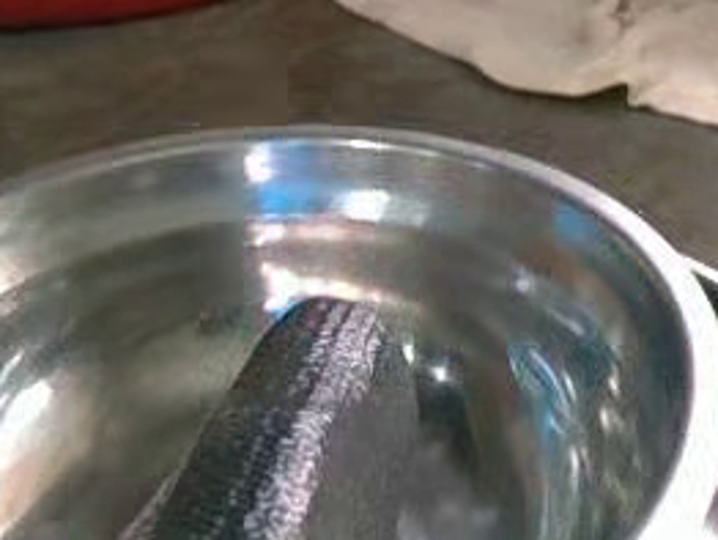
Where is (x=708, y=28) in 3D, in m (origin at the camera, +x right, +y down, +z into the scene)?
(0.132, -0.092, 0.403)

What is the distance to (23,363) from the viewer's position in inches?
8.80

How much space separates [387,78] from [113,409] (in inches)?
8.25

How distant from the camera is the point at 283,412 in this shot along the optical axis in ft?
0.25

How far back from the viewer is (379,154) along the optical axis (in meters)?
0.23

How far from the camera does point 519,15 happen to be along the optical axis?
435mm

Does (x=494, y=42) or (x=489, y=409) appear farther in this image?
(x=494, y=42)

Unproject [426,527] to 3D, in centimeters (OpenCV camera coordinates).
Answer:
(1.3, 4.8, 20.7)

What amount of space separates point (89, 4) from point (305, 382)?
0.41m

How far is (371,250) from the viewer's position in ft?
0.76

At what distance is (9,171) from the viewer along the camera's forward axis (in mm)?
366

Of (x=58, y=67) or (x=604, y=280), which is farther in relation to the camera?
(x=58, y=67)

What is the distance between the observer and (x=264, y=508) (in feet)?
0.22

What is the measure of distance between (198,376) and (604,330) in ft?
0.28

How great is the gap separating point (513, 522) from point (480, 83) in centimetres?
22.4

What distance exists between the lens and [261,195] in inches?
9.18

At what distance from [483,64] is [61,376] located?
22.4 centimetres

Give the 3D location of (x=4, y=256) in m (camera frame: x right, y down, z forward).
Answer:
(-0.066, -0.003, 0.224)

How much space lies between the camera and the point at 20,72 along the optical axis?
1.427 ft

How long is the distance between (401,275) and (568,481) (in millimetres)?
57
